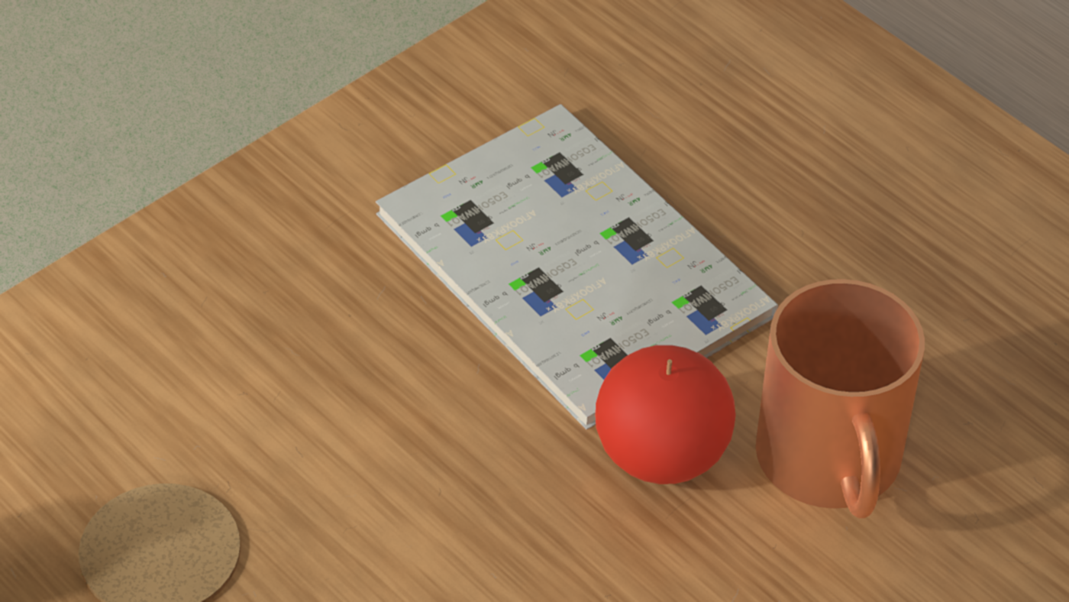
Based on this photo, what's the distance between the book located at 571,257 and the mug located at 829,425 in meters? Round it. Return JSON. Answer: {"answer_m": 0.2}
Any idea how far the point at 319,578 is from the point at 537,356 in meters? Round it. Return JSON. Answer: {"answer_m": 0.2}
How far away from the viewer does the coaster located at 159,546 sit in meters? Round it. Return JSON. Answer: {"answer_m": 1.4}
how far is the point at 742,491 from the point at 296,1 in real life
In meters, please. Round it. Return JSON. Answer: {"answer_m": 1.7}
